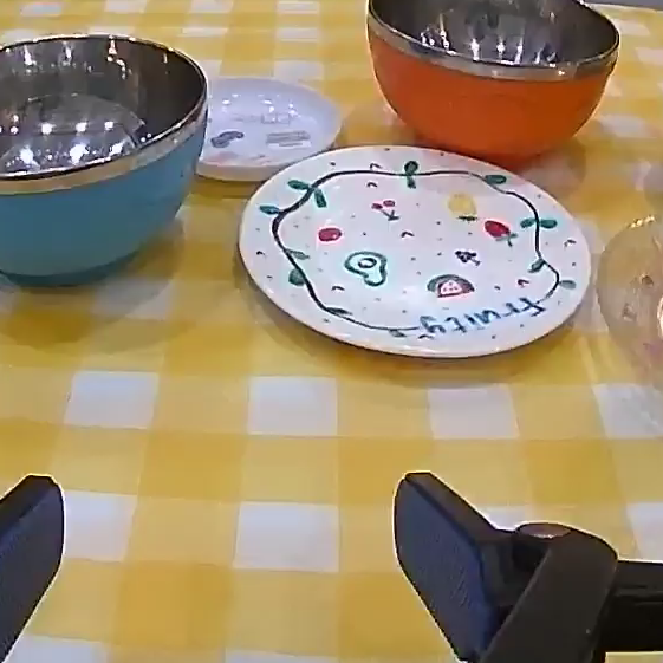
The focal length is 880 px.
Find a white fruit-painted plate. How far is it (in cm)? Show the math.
Pixel: (415, 248)
Edge pixels: (238, 225), (592, 281)
Size in pixels = √((592 − 238)² + (281 − 225)²) = 358 px
Actual size ≈ 14.3 cm
Depth = focal length × actual size ÷ size in pixels = 880 × 14.3 ÷ 358 = 35.2 cm
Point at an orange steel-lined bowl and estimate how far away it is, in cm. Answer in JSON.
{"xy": [495, 69], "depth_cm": 35.1}
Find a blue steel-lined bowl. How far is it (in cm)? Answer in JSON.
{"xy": [52, 175], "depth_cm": 28.6}
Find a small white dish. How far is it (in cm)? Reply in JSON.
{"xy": [271, 122], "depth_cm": 44.3}
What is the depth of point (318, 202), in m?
0.377
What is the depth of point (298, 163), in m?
0.391
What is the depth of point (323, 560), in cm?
24.2
